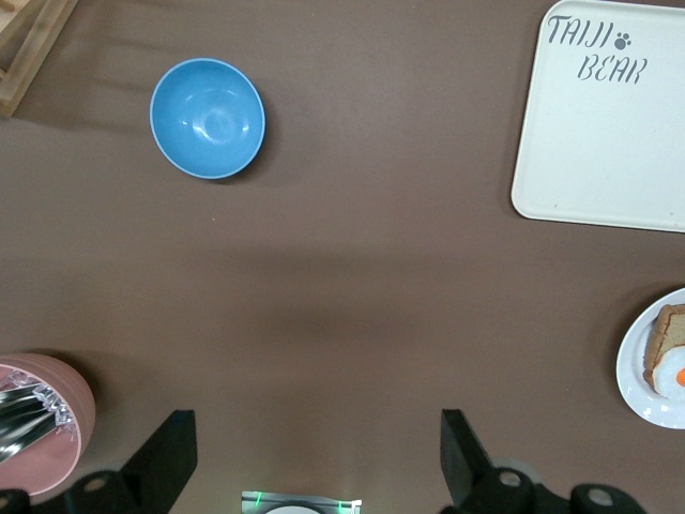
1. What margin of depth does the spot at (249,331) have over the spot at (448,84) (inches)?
3.1 in
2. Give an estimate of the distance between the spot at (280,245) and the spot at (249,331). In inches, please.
5.4 in
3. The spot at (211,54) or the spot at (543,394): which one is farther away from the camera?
the spot at (543,394)
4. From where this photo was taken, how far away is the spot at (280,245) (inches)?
22.6 in
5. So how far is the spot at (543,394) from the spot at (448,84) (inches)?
18.5 in
